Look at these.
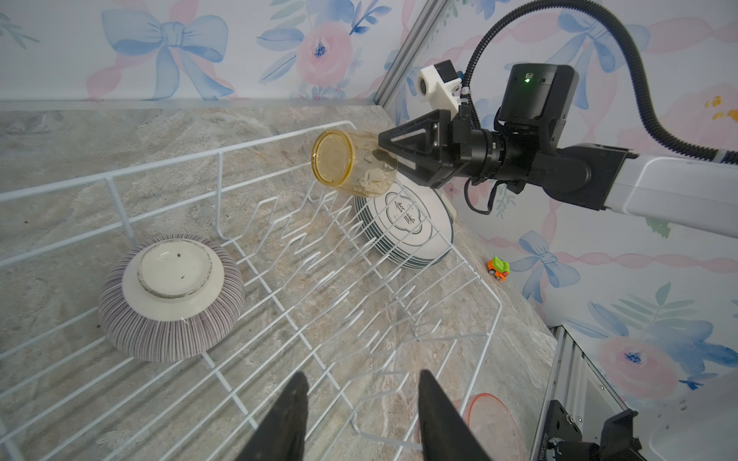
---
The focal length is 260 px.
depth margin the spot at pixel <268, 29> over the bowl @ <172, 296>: 21.9 cm
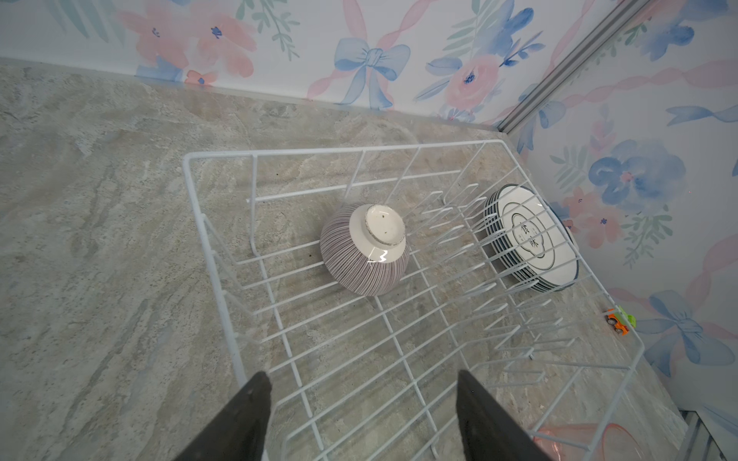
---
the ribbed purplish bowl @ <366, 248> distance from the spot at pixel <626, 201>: 67.0 cm
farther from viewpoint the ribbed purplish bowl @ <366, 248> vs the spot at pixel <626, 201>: the spot at pixel <626, 201>
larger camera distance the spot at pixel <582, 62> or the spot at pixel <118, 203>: the spot at pixel <582, 62>
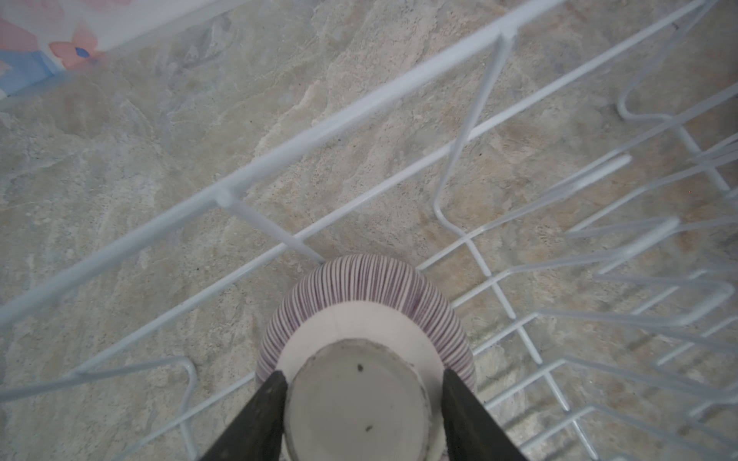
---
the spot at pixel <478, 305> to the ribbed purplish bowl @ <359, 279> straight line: 10.8 cm
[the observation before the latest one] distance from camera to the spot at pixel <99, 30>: 29.4 cm
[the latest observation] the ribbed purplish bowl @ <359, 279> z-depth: 9.7 cm
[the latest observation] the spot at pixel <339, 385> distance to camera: 7.8 cm
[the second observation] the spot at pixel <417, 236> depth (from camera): 41.0 cm
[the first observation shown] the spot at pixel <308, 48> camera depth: 48.9 cm
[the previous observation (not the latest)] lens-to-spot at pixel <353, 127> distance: 45.7 cm
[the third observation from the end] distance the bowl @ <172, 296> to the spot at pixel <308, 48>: 47.7 cm
